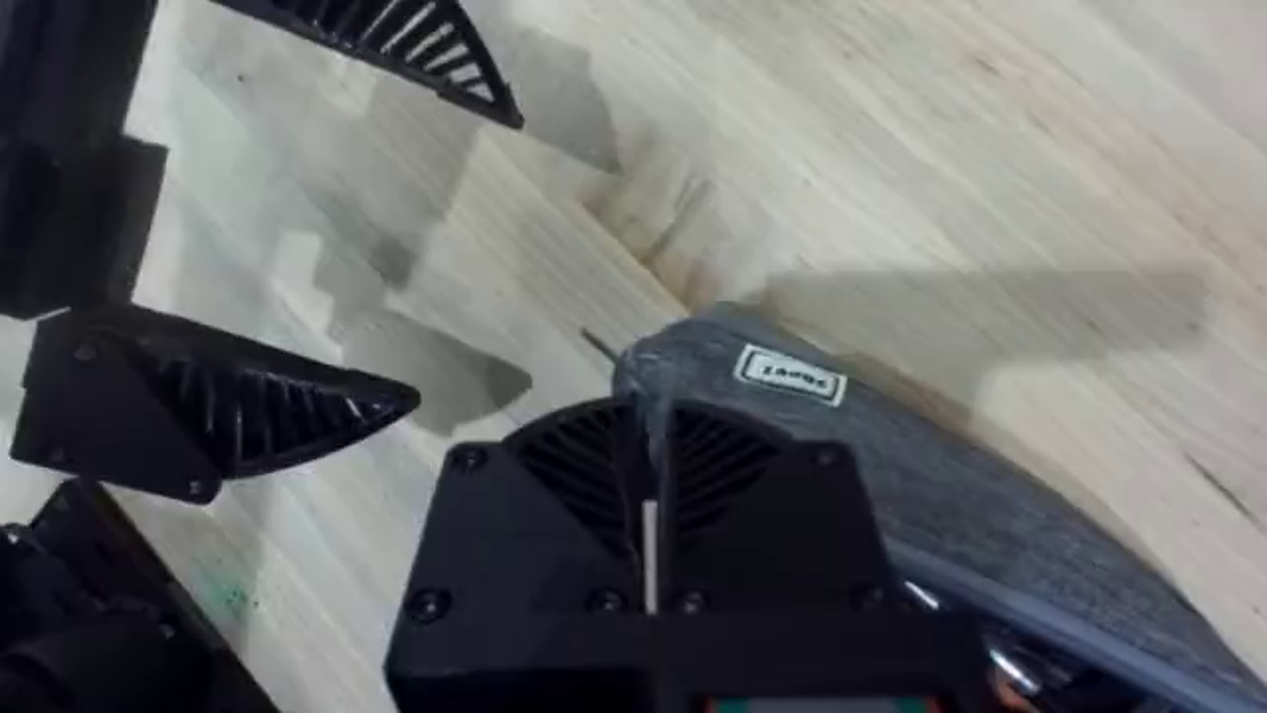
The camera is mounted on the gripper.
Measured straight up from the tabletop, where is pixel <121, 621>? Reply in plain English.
Relative to the tabletop, the height of pixel <121, 621> is 29 mm.

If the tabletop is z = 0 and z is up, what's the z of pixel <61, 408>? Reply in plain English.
Relative to the tabletop, the height of pixel <61, 408> is 153 mm.

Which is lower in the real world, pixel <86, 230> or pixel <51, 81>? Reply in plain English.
The one that's lower is pixel <86, 230>.

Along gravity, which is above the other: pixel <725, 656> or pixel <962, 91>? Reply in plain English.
The one that's higher is pixel <725, 656>.

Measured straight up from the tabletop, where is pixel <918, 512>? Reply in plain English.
Measured up from the tabletop, pixel <918, 512> is at 90 mm.

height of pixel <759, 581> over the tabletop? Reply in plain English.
Pixel <759, 581> is 210 mm above the tabletop.

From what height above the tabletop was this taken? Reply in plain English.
The lens's height over the tabletop is 303 mm.

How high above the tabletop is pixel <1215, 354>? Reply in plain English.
Relative to the tabletop, the height of pixel <1215, 354> is 0 mm.

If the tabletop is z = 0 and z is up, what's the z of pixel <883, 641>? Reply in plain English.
Pixel <883, 641> is 220 mm above the tabletop.

